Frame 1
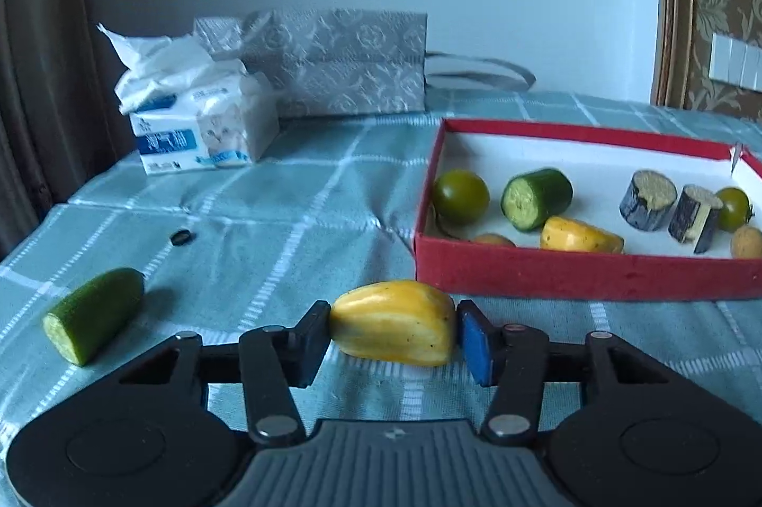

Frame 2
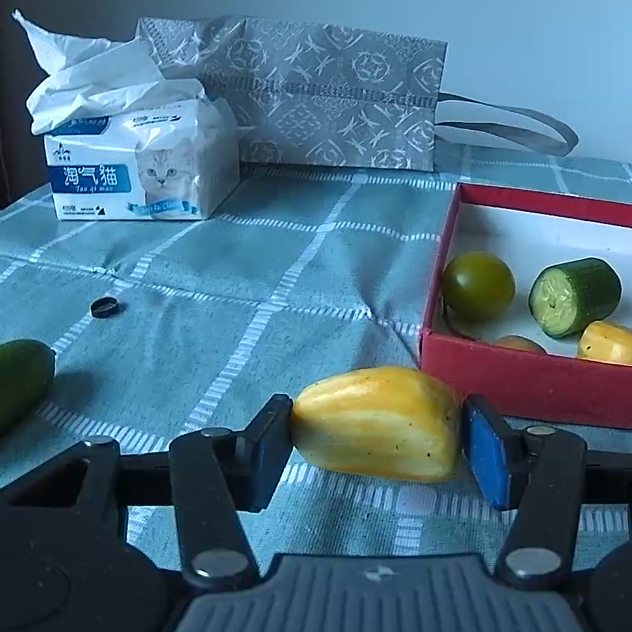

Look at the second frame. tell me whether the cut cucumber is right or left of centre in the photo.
right
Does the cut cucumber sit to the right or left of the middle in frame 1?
left
